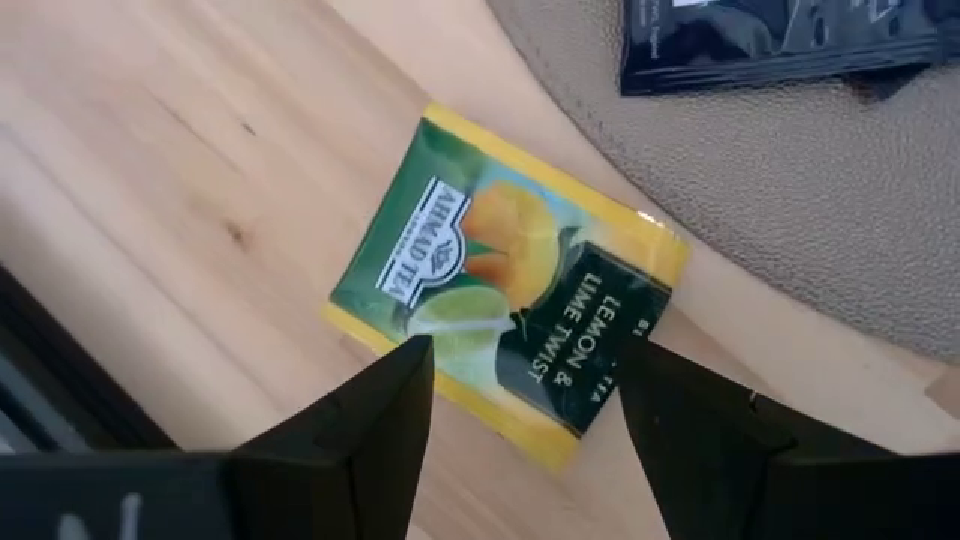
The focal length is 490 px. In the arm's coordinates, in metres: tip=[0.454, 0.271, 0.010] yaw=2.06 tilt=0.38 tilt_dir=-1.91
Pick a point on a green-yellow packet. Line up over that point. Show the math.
Green-yellow packet: pixel (503, 281)
Going straight down, the gripper lands at: (537, 347)
Gap right in the picture ≈ -0.009 m
Gap up in the picture ≈ 0.016 m
Picture right, in the arm's axes = (cos(yaw), sin(yaw)) = (cos(2.06), sin(2.06)) = (-0.470, 0.883)
Picture up, in the arm's axes = (-sin(yaw), cos(yaw)) = (-0.883, -0.470)
Move = gap right × picture right + gap up × picture up = -0.009 × (-0.470, 0.883) + 0.016 × (-0.883, -0.470) = (-0.010, -0.015) m
Target = tip + move = (0.454, 0.271) + (-0.010, -0.015) = (0.444, 0.256) m
Length of the move = √((-0.010)² + (-0.015)²) = 0.018 m
Lined up already (within 0.02 m)? 0.018 < 0.02, so yes
